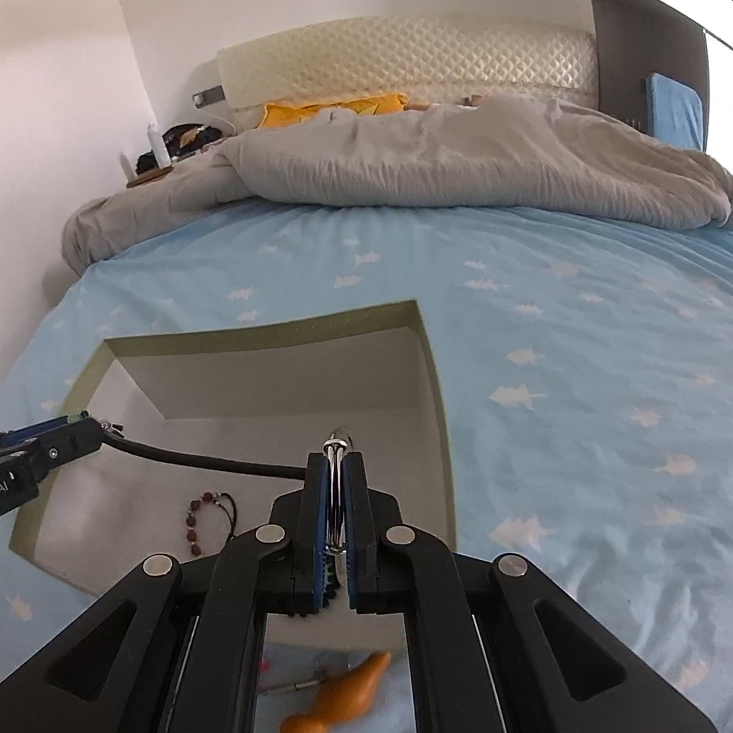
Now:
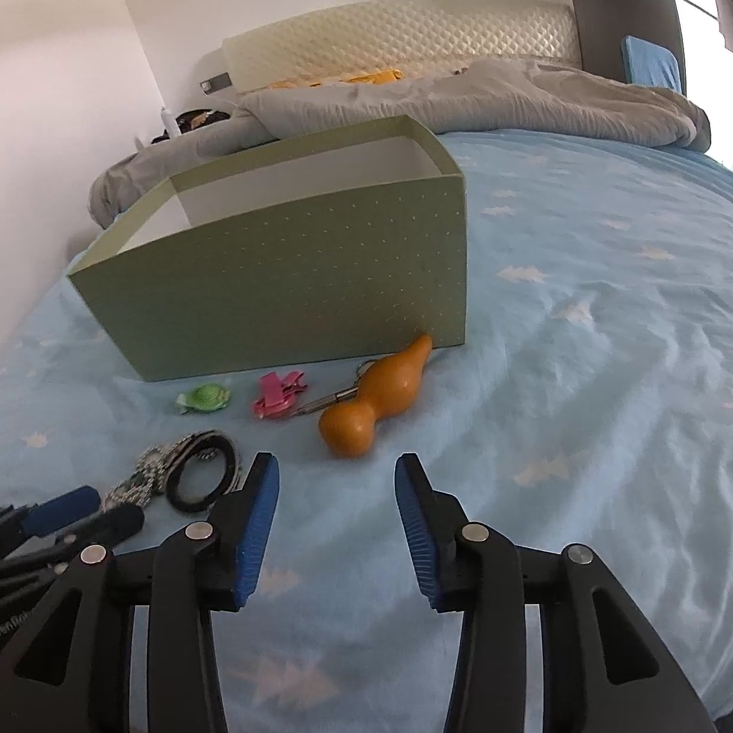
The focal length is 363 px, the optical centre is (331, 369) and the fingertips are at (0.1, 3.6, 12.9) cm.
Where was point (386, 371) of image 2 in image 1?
[343, 694]
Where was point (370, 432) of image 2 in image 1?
out of view
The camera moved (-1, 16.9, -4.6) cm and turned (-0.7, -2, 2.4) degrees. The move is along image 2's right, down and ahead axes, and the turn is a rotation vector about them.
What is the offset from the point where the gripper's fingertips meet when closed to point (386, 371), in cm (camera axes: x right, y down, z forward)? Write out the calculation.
In image 1: (343, 694)
Lens distortion: too large to triangulate
Depth ≈ 18.0 cm
Right of the camera = (x - centre x) · depth / focal length = (386 - 331) · 18.0 / 363 = 2.7 cm
Down from the camera = (y - centre y) · depth / focal length = (371 - 369) · 18.0 / 363 = 0.1 cm
From the fingertips = (right, down, depth) - fingertips = (2.7, 0.1, 18.0) - (0.1, 3.6, 12.9) = (2.6, -3.5, 5.1) cm
Is that point where the fingertips would close? no
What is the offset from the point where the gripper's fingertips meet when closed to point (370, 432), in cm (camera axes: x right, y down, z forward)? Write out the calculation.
In image 1: out of view, so can't triangulate
Depth ≈ 16.5 cm
Right of the camera = (x - centre x) · depth / focal length = (370 - 331) · 16.5 / 363 = 1.8 cm
Down from the camera = (y - centre y) · depth / focal length = (432 - 369) · 16.5 / 363 = 2.9 cm
From the fingertips = (right, down, depth) - fingertips = (1.8, 2.9, 16.5) - (0.1, 3.6, 12.9) = (1.7, -0.7, 3.6) cm
Is that point where the fingertips would close? no
